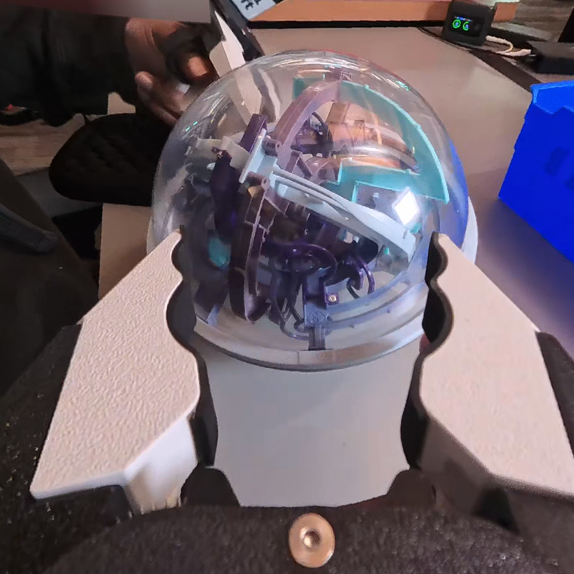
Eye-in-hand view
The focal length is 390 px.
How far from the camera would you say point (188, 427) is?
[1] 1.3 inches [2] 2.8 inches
2
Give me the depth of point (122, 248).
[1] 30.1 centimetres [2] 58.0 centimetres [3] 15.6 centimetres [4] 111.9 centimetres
1
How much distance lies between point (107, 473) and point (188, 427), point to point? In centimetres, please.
1.3 centimetres.
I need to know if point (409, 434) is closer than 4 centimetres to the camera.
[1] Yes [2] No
2
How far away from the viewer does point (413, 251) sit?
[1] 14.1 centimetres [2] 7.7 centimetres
1
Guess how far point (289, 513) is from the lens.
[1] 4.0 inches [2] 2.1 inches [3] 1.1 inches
2
